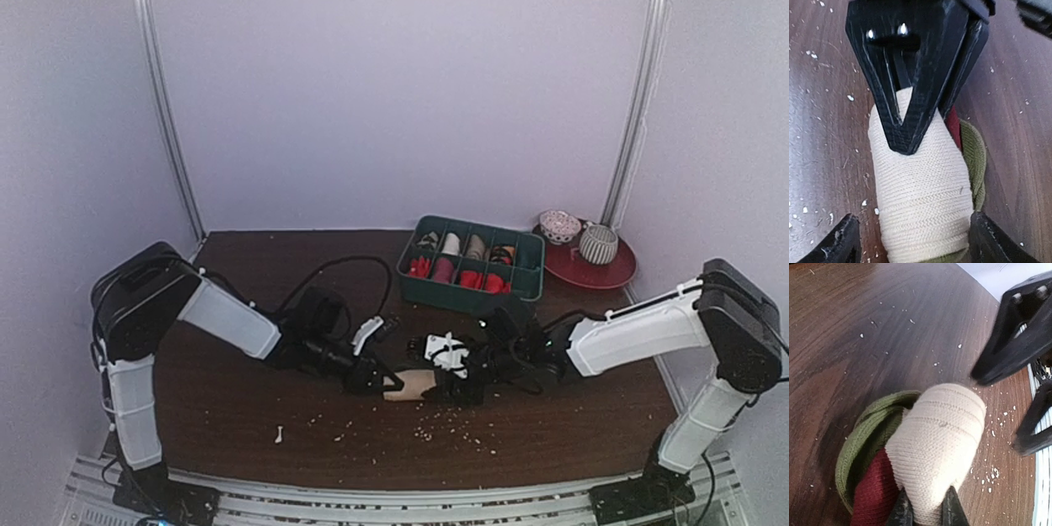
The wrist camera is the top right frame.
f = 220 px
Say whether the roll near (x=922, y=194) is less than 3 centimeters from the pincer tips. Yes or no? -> Yes.
